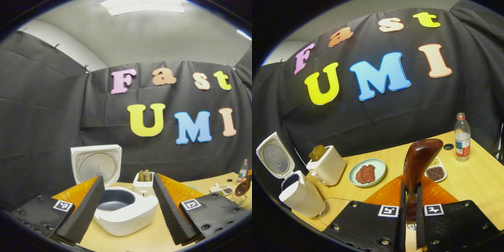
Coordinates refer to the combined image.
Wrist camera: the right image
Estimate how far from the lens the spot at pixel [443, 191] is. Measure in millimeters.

78 mm

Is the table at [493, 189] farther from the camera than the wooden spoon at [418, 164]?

yes

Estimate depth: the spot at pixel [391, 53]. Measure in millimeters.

584 mm

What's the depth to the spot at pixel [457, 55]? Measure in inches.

18.0 in

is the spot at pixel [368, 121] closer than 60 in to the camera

yes

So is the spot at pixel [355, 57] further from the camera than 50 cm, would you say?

yes

